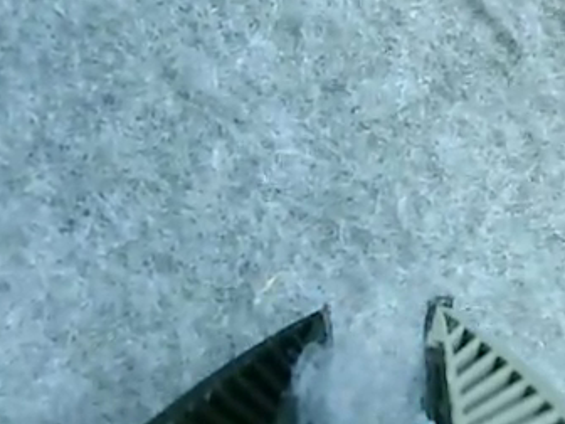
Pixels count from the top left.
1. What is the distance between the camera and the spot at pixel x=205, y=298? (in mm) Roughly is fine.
139 mm, roughly.
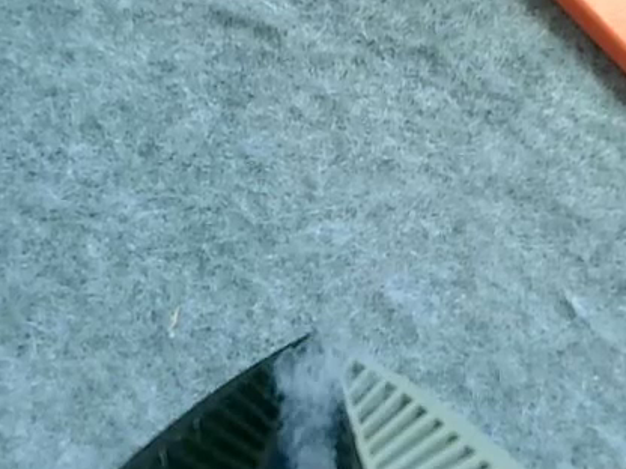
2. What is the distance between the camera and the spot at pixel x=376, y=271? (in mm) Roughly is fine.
158 mm, roughly.
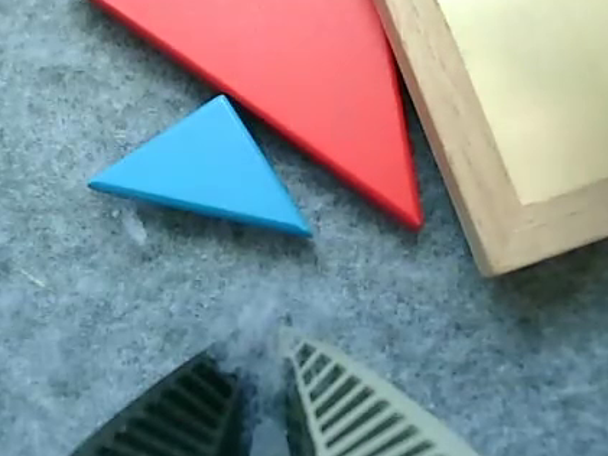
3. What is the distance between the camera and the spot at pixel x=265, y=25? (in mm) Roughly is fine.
134 mm, roughly.
